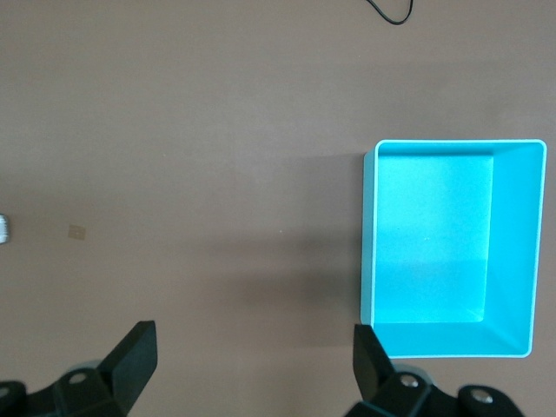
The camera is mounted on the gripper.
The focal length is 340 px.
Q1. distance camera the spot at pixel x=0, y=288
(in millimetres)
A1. About 590 mm.

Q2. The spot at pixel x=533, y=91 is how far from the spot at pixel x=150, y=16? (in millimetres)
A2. About 651 mm.

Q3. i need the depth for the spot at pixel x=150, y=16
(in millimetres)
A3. About 547 mm.

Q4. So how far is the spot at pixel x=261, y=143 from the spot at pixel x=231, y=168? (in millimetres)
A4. About 66 mm.

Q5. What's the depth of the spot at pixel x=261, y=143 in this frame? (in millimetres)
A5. About 567 mm.

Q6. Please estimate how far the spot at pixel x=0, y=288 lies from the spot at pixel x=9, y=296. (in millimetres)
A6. About 21 mm.

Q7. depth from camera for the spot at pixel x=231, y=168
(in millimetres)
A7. About 571 mm.

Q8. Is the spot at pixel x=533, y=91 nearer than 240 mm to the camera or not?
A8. Nope.

